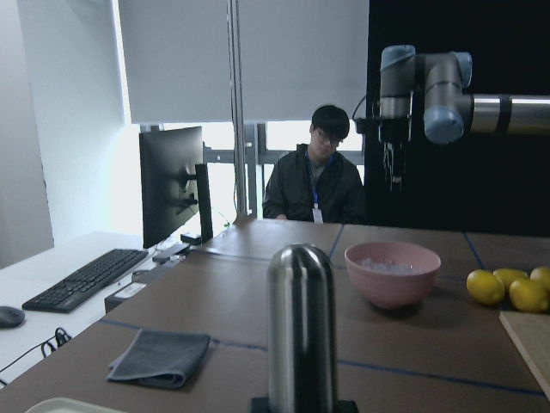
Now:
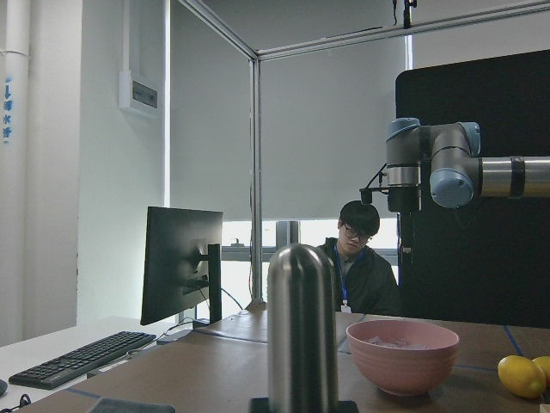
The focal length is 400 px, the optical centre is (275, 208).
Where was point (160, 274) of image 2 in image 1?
[155, 200]
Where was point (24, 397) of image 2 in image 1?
[59, 330]
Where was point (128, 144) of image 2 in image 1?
[77, 39]
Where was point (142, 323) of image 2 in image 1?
[144, 247]
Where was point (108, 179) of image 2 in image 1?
[61, 81]
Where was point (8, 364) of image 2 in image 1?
[13, 289]
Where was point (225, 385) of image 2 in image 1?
[241, 306]
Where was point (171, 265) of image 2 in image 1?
[163, 190]
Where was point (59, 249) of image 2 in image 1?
[21, 161]
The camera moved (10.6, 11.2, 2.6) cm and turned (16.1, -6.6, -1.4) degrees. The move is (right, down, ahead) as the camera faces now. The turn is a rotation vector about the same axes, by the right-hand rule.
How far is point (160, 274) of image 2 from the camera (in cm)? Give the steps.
In image 1: (155, 200)
Lens distortion: small
Corrected for the turn = (155, 200) rotated by (-16.1, 6.6, 1.4) degrees = (200, 311)
Parallax in x = 200 - 160 = 40 px
Pixels from centre = 200 - 275 = -75 px
Depth = (focal length * move right - pixels from centre * move ahead) / parallax = (400 * 10.6 - (-75) * 2.6) / 40 = (4240 - (-195)) / 40 = 4435 / 40 = 110.9 cm
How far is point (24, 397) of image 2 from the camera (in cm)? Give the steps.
In image 1: (59, 330)
Lens distortion: small
Corrected for the turn = (59, 330) rotated by (-16.1, 6.6, 1.4) degrees = (87, 451)
Parallax in x = 87 - 24 = 63 px
Pixels from centre = 87 - 275 = -188 px
Depth = (focal length * move right - pixels from centre * move ahead) / parallax = (400 * 10.6 - (-188) * 2.6) / 63 = (4240 - (-488.8)) / 63 = 4728.8 / 63 = 75.1 cm
